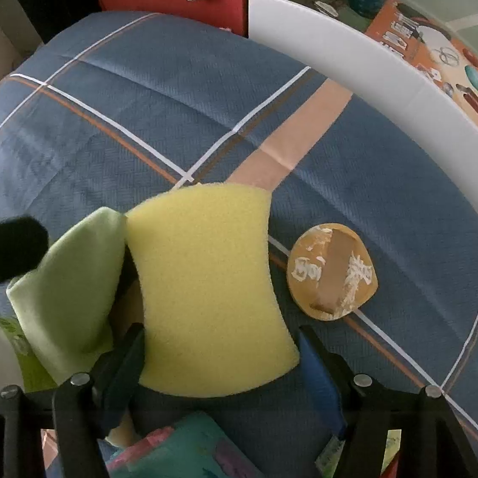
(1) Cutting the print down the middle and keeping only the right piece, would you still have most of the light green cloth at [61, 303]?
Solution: No
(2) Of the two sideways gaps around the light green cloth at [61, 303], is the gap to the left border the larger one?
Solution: No
